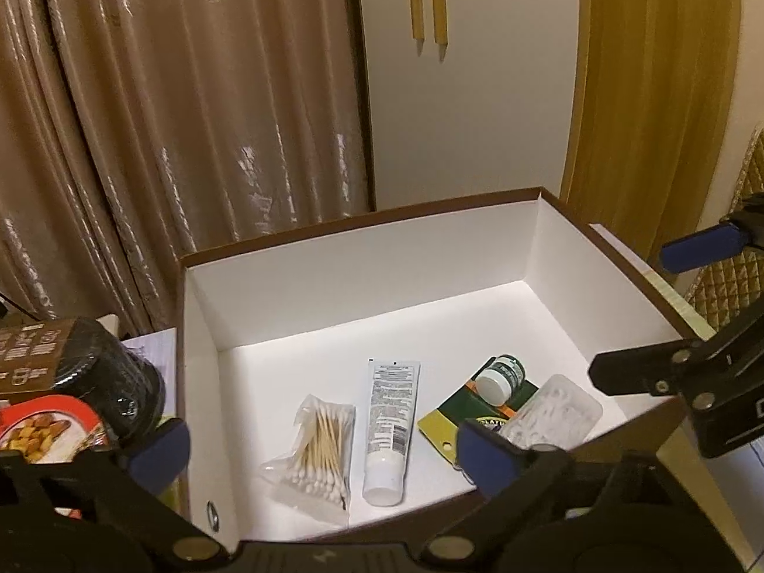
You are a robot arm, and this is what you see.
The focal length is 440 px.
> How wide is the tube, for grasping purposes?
about 33 mm
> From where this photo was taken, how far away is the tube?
about 319 mm
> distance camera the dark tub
about 299 mm
